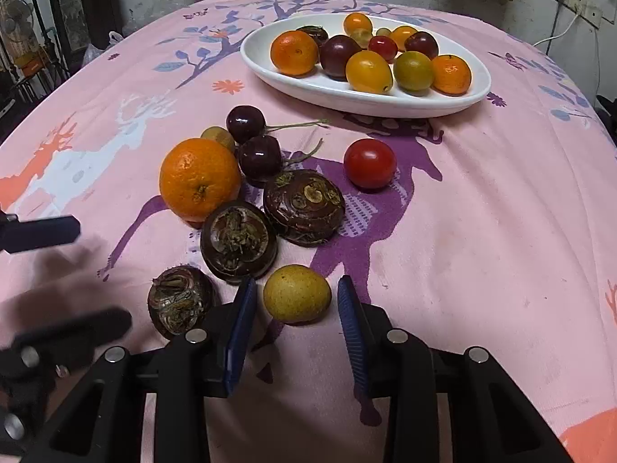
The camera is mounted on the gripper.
Compare the depth of the worktop and the small yellow fruit. Which is farther?
(A) the small yellow fruit
(B) the worktop
(B) the worktop
How far is the small yellow fruit seen at (297, 294) to the worktop seen at (499, 221)?
(A) 24.6 cm
(B) 13.0 cm
(B) 13.0 cm
Can I get the width of the red tomato?
(A) 5.9 cm
(B) 3.2 cm
(C) 1.7 cm
(D) 11.0 cm
(B) 3.2 cm
I need to know which is nearer the camera, the white oval dish or the orange.
(A) the orange
(B) the white oval dish
(A) the orange
Would you mind estimating how wide the small yellow fruit is?
(A) 1.7 cm
(B) 2.9 cm
(C) 4.9 cm
(B) 2.9 cm
